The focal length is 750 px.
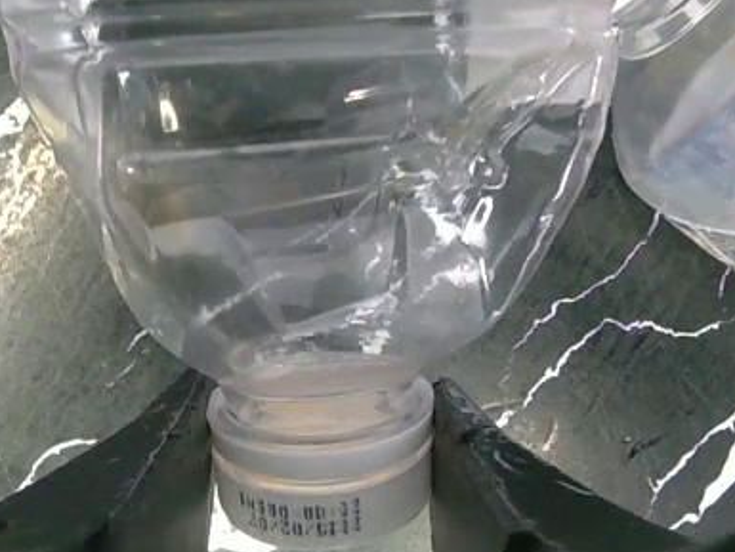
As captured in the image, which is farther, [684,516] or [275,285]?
[684,516]

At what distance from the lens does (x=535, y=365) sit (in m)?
0.19

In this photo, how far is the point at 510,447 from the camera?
103mm

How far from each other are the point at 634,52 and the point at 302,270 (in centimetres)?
7.0

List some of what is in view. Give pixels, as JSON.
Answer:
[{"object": "clear bottle", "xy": [291, 119]}]

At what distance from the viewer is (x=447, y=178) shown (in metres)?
0.12

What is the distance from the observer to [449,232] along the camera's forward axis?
12.3 centimetres

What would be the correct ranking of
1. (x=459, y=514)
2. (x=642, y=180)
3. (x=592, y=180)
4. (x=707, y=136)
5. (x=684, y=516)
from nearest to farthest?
(x=459, y=514)
(x=707, y=136)
(x=642, y=180)
(x=592, y=180)
(x=684, y=516)

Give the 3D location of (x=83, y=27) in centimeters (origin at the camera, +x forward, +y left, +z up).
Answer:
(11.2, 4.4, 3.8)

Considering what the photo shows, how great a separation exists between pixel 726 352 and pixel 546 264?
5.8 cm

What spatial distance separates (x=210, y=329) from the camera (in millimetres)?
118

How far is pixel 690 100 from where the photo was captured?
13.0cm

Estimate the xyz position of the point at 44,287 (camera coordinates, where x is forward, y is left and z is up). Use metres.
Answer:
(0.157, 0.070, -0.003)

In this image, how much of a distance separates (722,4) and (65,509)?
0.394 ft

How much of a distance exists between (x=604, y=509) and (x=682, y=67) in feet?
0.26

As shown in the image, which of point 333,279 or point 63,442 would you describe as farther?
point 63,442

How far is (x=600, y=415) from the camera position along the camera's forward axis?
0.633 feet

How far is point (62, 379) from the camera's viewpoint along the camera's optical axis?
6.36 inches
